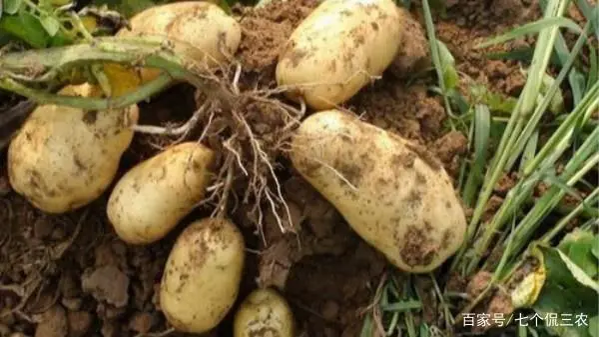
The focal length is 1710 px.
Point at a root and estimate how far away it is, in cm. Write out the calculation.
Pixel: (241, 145)
Edge pixels: (213, 73), (263, 239)
Span in the image = sqrt((263 - 213)^2 + (239 - 73)^2) = 173 px
Physical span ≈ 10.8 cm
Distance from the camera = focal length * physical span / span in the image = 1710 * 10.8 / 173 = 106.8 cm
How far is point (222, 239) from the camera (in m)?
1.072
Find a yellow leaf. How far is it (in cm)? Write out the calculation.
Pixel: (530, 284)
Edge pixels: (519, 307), (542, 254)
Span in the image = sqrt((542 - 519)^2 + (307 - 254)^2) = 58 px
Physical span ≈ 3.6 cm
Distance from the camera = focal length * physical span / span in the image = 1710 * 3.6 / 58 = 106.1 cm
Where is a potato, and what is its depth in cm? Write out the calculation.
Pixel: (382, 188)
Edge pixels: (302, 122), (454, 250)
Span in the image = sqrt((454 - 302)^2 + (250 - 122)^2) = 199 px
Physical span ≈ 12.3 cm
Distance from the camera = focal length * physical span / span in the image = 1710 * 12.3 / 199 = 105.7 cm
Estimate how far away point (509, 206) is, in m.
1.085
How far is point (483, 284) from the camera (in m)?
1.076
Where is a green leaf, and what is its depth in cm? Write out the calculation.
Pixel: (532, 30)
Edge pixels: (475, 47), (573, 21)
Span in the image = sqrt((573 - 475)^2 + (47 - 21)^2) = 101 px
Physical span ≈ 6.5 cm
Distance from the camera = focal length * physical span / span in the image = 1710 * 6.5 / 101 = 110.0 cm
